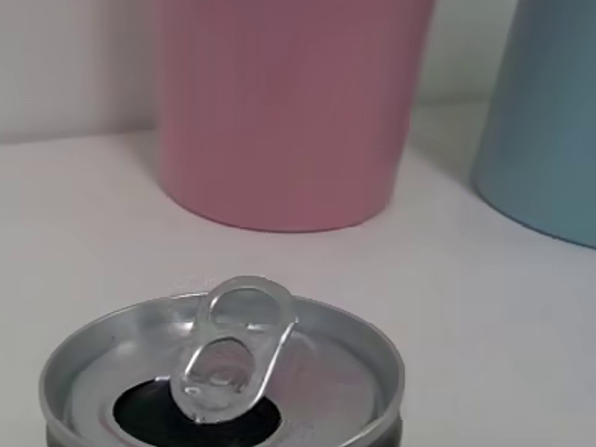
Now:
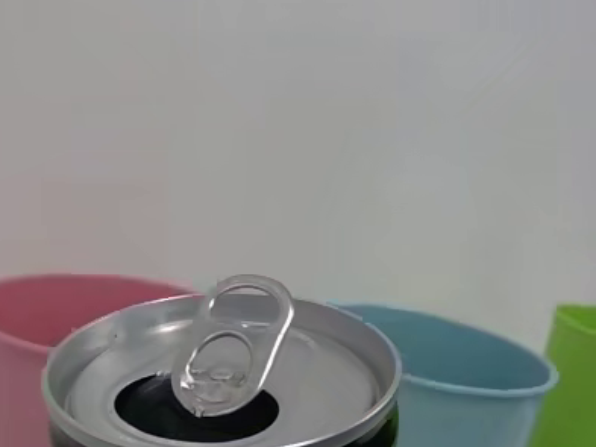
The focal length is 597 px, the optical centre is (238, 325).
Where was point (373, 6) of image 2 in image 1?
out of view
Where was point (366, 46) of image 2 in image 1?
out of view
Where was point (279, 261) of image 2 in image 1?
out of view
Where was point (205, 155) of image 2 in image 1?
out of view
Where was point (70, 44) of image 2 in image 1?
out of view
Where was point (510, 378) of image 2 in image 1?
out of view
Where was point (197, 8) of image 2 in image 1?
out of view
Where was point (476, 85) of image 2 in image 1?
out of view
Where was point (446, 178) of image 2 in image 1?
out of view
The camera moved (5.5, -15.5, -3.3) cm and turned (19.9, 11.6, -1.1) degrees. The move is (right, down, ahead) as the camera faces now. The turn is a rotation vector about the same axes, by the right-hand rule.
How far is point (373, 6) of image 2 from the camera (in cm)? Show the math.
Same point in image 1: out of view, so can't triangulate
Depth ≈ 49.0 cm
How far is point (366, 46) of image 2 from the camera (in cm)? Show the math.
Same point in image 1: out of view, so can't triangulate
Depth ≈ 49.7 cm
